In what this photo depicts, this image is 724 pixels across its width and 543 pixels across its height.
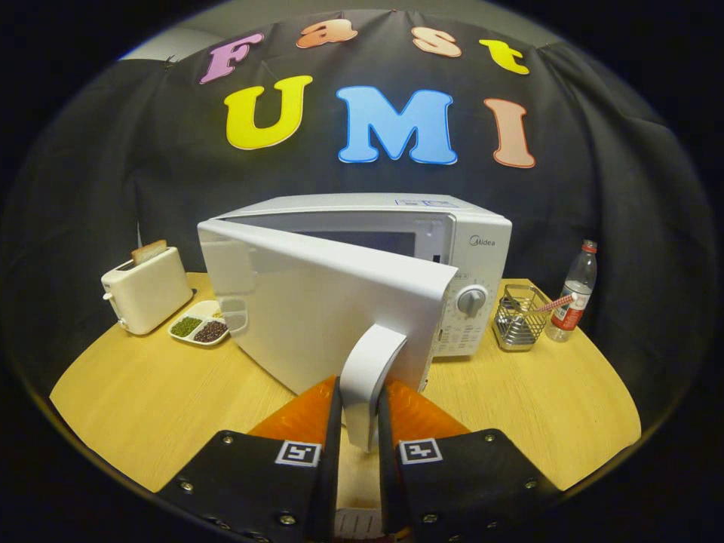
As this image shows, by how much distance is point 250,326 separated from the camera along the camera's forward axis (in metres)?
0.260

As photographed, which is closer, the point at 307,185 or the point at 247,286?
the point at 247,286

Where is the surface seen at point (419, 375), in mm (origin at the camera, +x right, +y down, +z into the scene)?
(33, 67, 126)

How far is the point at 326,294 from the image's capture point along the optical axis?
146 mm

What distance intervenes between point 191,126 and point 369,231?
0.857 m

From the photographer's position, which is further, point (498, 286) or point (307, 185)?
point (307, 185)

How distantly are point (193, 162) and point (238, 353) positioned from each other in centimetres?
72.0

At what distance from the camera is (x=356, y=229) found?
25.9 centimetres

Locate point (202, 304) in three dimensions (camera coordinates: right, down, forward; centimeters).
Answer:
(-38.1, 8.6, 49.7)

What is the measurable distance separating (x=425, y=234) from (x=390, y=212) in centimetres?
4.6

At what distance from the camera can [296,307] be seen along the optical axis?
0.174 meters

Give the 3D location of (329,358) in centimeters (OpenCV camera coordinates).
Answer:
(-2.4, 7.4, 17.2)

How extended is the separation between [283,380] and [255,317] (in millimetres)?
105

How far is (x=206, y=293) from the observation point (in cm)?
56.8

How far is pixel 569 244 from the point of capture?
0.603 m

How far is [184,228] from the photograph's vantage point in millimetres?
679

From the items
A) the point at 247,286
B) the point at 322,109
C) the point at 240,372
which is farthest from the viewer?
the point at 322,109

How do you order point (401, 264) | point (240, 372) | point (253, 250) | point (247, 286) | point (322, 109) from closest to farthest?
point (401, 264) < point (253, 250) < point (247, 286) < point (240, 372) < point (322, 109)

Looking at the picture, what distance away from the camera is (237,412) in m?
0.245

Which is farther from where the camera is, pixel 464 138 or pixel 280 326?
pixel 464 138

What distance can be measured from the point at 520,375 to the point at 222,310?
0.460m

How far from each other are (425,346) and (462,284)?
181mm

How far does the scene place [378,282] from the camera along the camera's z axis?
0.120 meters
